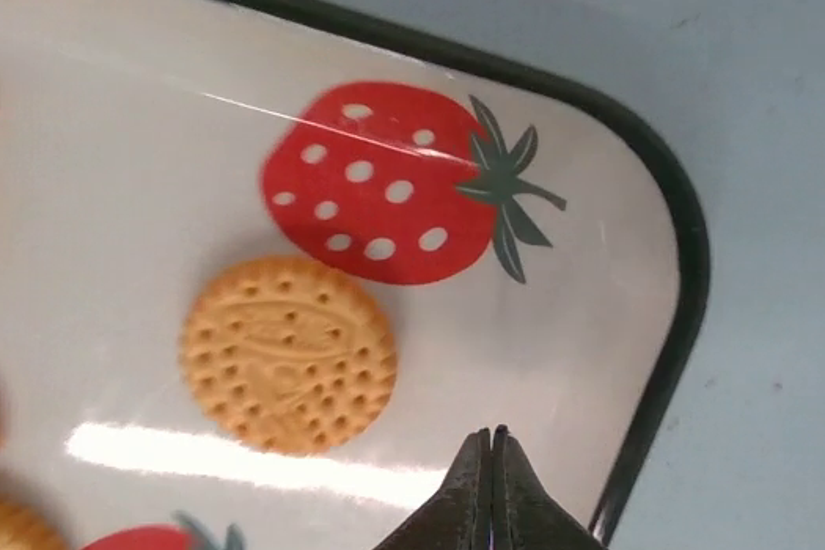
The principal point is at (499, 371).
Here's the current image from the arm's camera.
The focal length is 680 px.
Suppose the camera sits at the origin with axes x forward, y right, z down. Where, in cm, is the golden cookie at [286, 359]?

15.3, -4.8, -0.3

